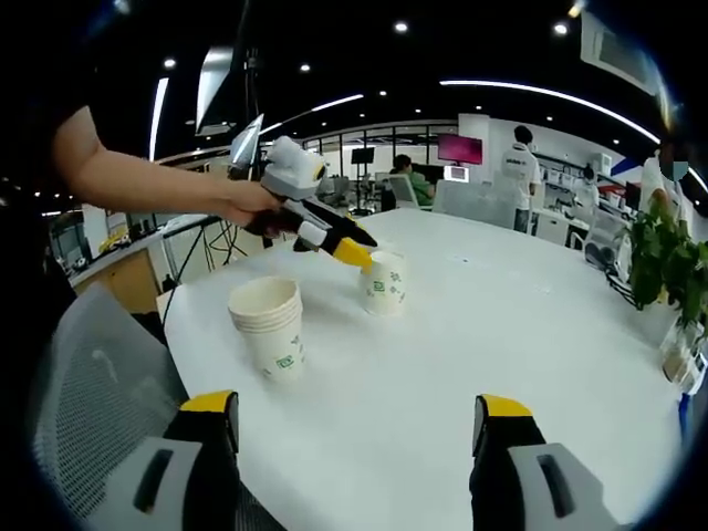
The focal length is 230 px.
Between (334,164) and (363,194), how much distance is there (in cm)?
119.0

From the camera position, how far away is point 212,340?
29.9 centimetres

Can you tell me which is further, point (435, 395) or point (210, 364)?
point (210, 364)

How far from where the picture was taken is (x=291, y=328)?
0.208 metres

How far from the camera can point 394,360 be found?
0.883ft

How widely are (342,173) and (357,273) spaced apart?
5558mm

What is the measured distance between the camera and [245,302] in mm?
217

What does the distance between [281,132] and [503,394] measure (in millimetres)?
6389

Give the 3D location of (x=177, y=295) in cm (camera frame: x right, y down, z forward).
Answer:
(-41.5, 2.6, 42.3)

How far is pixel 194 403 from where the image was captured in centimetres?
7.7

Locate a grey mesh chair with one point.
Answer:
(89, 388)

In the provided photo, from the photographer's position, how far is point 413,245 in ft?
2.157

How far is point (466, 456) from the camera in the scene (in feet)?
0.488

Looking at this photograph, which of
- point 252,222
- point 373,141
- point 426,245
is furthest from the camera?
point 373,141

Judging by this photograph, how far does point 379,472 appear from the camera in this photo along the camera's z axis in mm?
146

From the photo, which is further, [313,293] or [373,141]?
[373,141]

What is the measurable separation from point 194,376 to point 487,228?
1.088m

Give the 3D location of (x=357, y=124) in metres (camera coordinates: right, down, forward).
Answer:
(0.052, -4.001, 4.784)
